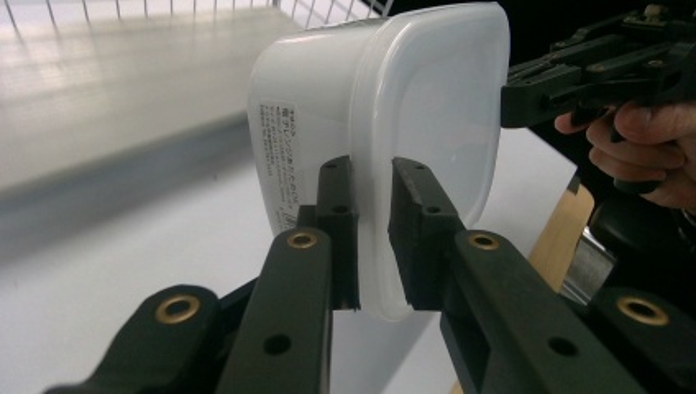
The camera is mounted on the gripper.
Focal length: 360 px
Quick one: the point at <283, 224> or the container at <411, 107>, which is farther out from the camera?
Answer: The point at <283, 224>.
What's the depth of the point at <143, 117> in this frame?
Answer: Approximately 0.262 metres.
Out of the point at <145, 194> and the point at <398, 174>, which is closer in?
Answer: The point at <398, 174>.
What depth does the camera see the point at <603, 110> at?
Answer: Approximately 0.235 metres.
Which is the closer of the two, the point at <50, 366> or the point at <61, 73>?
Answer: The point at <50, 366>.
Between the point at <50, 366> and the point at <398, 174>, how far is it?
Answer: Approximately 0.188 metres.
